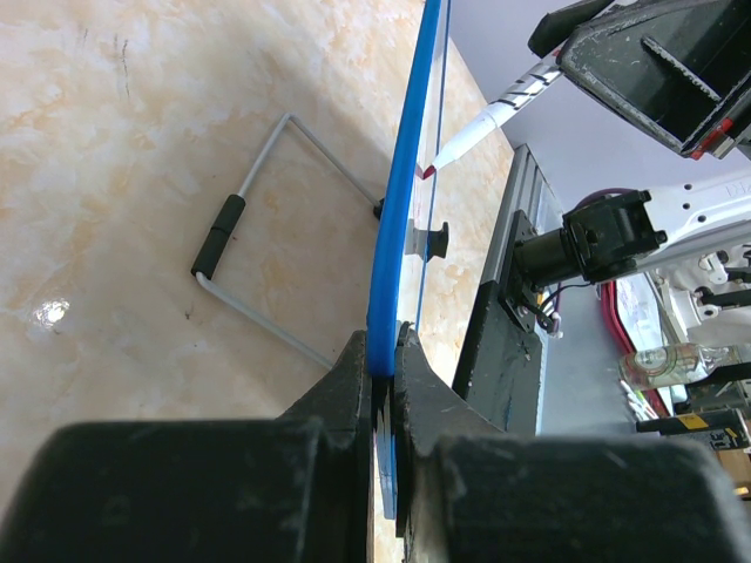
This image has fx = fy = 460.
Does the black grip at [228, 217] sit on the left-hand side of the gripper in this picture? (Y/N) Y
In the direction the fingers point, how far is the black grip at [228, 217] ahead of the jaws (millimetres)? 106
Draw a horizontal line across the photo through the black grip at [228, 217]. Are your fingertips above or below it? below
